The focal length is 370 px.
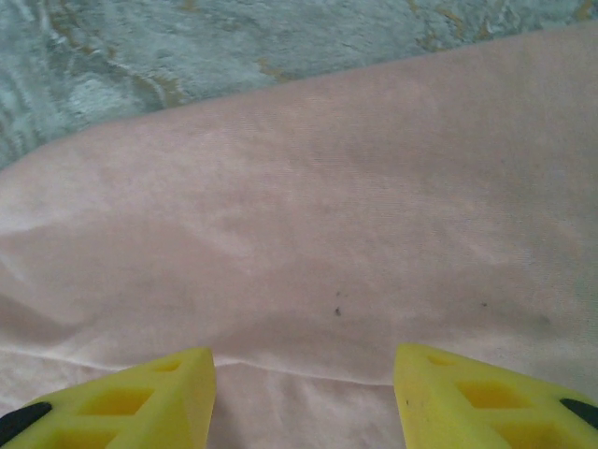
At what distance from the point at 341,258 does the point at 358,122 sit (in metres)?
0.06

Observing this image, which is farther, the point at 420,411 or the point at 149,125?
the point at 149,125

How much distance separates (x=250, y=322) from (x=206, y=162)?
0.08m

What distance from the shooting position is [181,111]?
0.583 feet

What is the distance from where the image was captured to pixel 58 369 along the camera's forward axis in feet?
0.74

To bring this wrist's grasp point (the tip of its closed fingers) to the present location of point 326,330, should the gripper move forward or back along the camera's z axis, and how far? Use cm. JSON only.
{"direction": "forward", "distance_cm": 7.8}

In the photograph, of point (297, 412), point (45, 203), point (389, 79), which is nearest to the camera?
point (389, 79)

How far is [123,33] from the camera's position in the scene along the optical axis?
0.18 meters

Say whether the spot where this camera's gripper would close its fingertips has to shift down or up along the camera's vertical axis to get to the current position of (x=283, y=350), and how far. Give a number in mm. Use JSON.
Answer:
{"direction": "down", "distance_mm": 26}

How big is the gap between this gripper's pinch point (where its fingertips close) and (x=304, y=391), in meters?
0.10

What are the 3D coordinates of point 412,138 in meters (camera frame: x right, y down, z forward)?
(0.046, -0.035, 0.150)

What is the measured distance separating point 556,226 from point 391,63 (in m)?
0.09

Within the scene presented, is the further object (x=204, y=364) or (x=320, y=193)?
(x=320, y=193)

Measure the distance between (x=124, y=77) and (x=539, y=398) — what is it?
0.21 metres

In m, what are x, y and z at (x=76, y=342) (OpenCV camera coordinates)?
(-0.134, 0.071, 0.217)

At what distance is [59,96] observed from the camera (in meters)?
0.20

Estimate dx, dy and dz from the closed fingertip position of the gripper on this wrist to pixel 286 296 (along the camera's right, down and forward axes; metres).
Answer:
(-0.008, -0.001, 0.082)

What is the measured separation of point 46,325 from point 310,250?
6.95 inches

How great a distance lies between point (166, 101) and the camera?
0.18m

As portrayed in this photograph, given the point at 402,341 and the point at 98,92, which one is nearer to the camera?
the point at 402,341

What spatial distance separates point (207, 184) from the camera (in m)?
0.18

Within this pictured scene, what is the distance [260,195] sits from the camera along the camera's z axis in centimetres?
17.2

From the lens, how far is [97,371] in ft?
0.71

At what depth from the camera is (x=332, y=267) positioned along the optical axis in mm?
167

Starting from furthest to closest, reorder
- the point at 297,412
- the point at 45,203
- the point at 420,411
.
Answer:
the point at 45,203
the point at 297,412
the point at 420,411

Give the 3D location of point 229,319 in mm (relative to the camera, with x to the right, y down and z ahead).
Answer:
(-36, 48, 185)

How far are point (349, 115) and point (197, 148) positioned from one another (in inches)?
2.96
